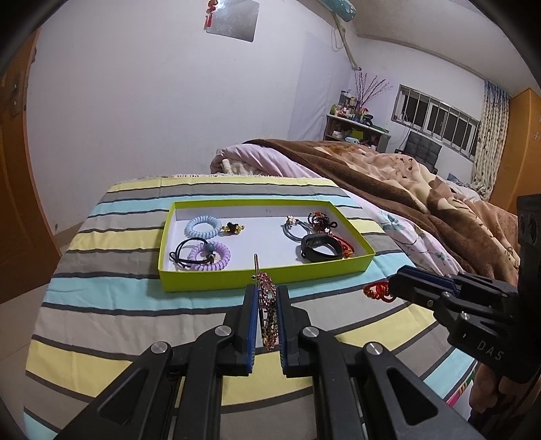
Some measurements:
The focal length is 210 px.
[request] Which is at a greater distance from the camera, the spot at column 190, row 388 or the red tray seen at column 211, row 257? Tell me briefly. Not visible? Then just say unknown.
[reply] unknown
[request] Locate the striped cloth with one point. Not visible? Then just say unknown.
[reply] column 135, row 305
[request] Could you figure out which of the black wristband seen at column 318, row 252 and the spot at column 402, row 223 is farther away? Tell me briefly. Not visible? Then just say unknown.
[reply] It's the spot at column 402, row 223.
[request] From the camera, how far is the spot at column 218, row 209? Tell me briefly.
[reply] That's 32.9 centimetres.
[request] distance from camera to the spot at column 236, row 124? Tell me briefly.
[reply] That's 139.9 centimetres.
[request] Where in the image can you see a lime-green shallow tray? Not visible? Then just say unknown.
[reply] column 219, row 279
